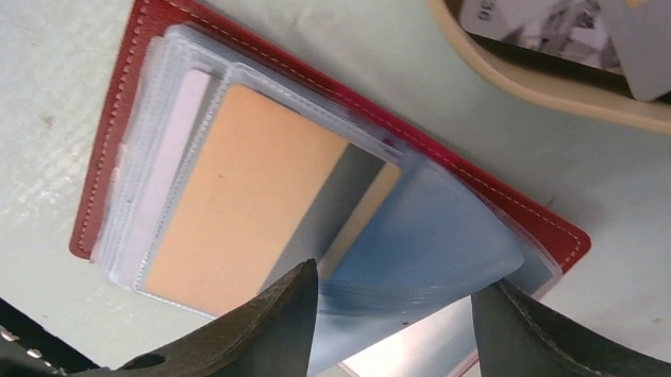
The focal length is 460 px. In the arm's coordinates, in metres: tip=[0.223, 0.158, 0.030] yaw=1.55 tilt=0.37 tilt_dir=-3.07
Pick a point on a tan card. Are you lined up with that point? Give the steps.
Tan card: at (231, 196)
Spot straight below the gripper: (393, 270)
Offset right in the image ≈ -0.050 m
Offset up in the image ≈ 0.025 m
Image right, in the arm's axes = (cos(yaw), sin(yaw)) = (cos(1.55), sin(1.55)) = (0.021, 1.000)
Image up, in the arm's axes = (-sin(yaw), cos(yaw)) = (-1.000, 0.021)
Move = offset right · image right + offset up · image up = -0.050 · (0.021, 1.000) + 0.025 · (-1.000, 0.021) = (-0.026, -0.049) m
Goal = tip + move = (0.223, 0.158) + (-0.026, -0.049) = (0.197, 0.109) m
Distance to move = √((-0.026)² + (-0.049)²) = 0.055 m
Lined up (within 0.02 m)? 0.055 ≥ 0.02, so no
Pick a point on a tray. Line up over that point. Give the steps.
Tray: at (582, 97)
Spot straight below the gripper: (393, 270)
Offset right in the image ≈ 0.043 m
Offset up in the image ≈ 0.062 m
Image right, in the arm's axes = (cos(yaw), sin(yaw)) = (cos(1.55), sin(1.55)) = (0.021, 1.000)
Image up, in the arm's axes = (-sin(yaw), cos(yaw)) = (-1.000, 0.021)
Move = offset right · image right + offset up · image up = 0.043 · (0.021, 1.000) + 0.062 · (-1.000, 0.021) = (-0.061, 0.044) m
Goal = tip + move = (0.223, 0.158) + (-0.061, 0.044) = (0.162, 0.202) m
Distance to move = √((-0.061)² + 0.044²) = 0.075 m
Lined up already (within 0.02 m)? 0.075 ≥ 0.02, so no
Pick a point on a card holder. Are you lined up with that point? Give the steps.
Card holder: at (127, 91)
Spot straight below the gripper: (393, 270)
Offset right in the image ≈ -0.079 m
Offset up in the image ≈ 0.054 m
Image right, in the arm's axes = (cos(yaw), sin(yaw)) = (cos(1.55), sin(1.55)) = (0.021, 1.000)
Image up, in the arm's axes = (-sin(yaw), cos(yaw)) = (-1.000, 0.021)
Move = offset right · image right + offset up · image up = -0.079 · (0.021, 1.000) + 0.054 · (-1.000, 0.021) = (-0.056, -0.078) m
Goal = tip + move = (0.223, 0.158) + (-0.056, -0.078) = (0.167, 0.080) m
Distance to move = √((-0.056)² + (-0.078)²) = 0.096 m
Lined up (within 0.02 m)? 0.096 ≥ 0.02, so no
